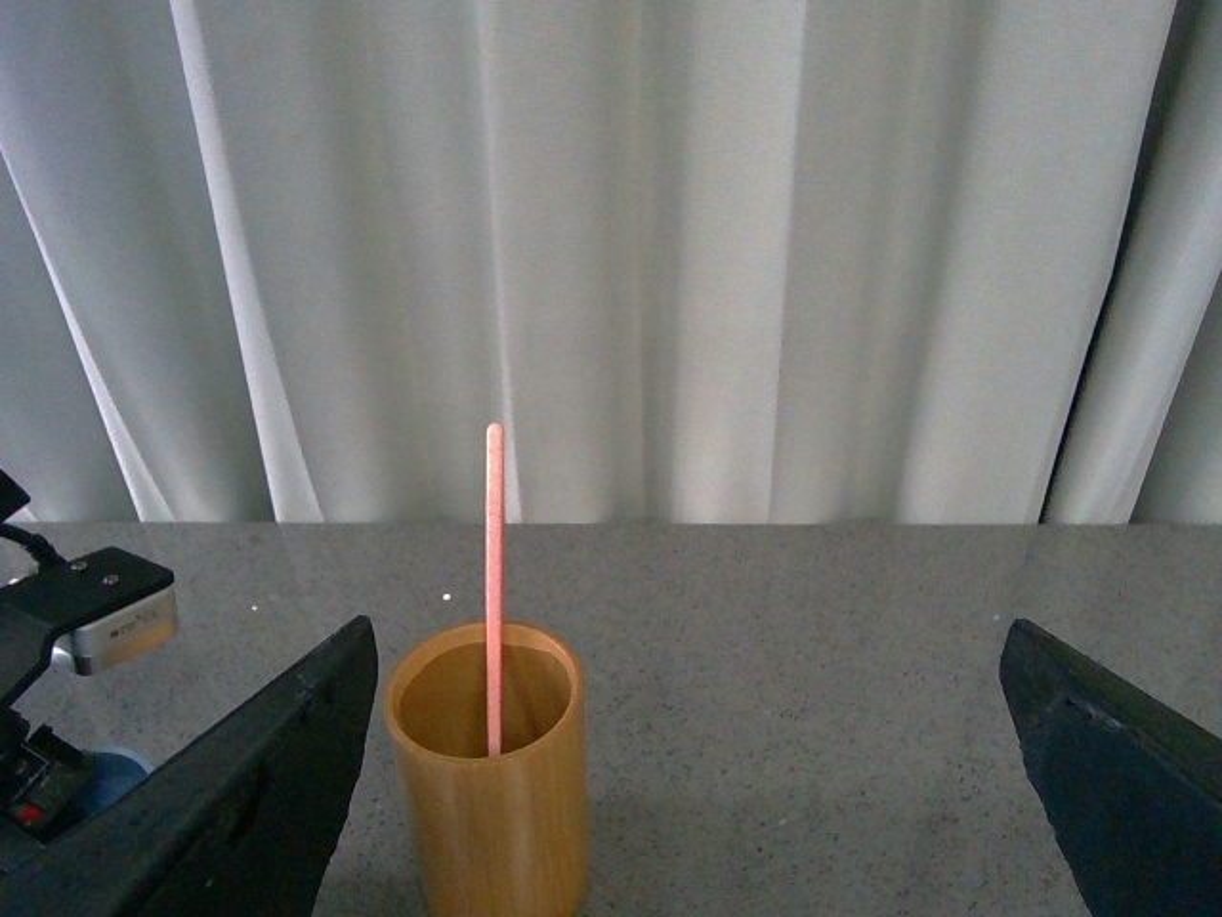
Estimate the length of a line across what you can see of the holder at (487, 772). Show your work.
Real size ≈ 7.3 cm
Opposite edges: (399, 772), (582, 768)
Size in pixels = sqrt((582 - 399)^2 + (772 - 768)^2) = 183 px
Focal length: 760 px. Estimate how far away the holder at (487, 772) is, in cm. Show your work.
Depth = focal length * real size / size in pixels = 760 * 7.3 / 183 = 30.3 cm
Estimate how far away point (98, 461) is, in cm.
64.4
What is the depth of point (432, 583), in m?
0.57
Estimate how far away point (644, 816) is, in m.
0.40
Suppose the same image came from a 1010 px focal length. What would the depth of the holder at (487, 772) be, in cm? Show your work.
Depth = focal length * real size / size in pixels = 1010 * 7.3 / 183 = 40.3 cm
